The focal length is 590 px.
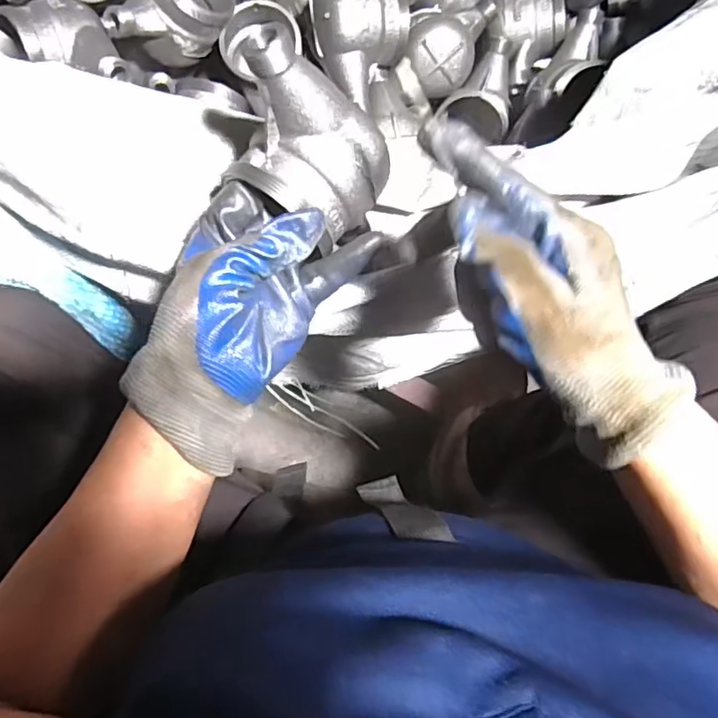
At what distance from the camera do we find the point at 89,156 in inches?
14.24

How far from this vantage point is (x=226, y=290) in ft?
0.932

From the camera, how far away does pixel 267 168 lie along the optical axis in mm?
313

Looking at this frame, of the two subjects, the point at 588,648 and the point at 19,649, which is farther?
the point at 19,649

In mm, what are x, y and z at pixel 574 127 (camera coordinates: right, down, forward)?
(170, -185, 474)

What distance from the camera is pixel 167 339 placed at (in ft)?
0.941

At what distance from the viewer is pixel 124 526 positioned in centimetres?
28.1

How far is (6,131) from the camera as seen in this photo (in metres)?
0.349

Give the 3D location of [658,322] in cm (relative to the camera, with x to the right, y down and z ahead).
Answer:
(18.2, -2.4, 37.7)

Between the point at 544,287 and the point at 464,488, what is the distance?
391mm

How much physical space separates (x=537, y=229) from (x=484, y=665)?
174 millimetres

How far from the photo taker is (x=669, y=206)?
58.5 cm

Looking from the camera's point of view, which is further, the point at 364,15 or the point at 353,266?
the point at 364,15

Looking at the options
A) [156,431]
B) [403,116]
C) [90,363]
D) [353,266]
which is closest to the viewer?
[156,431]

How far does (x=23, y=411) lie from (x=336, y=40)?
418mm

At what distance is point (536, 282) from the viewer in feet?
0.835

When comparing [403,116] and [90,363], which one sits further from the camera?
[403,116]

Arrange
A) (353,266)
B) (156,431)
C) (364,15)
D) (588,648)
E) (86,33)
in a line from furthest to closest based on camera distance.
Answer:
(364,15), (86,33), (353,266), (156,431), (588,648)

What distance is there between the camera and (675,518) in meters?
0.287

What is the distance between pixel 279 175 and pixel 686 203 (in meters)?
0.438

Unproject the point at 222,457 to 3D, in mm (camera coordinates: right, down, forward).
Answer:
(-73, 52, 313)

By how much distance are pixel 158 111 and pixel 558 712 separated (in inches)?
15.13

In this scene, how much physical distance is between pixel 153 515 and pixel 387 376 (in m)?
0.393
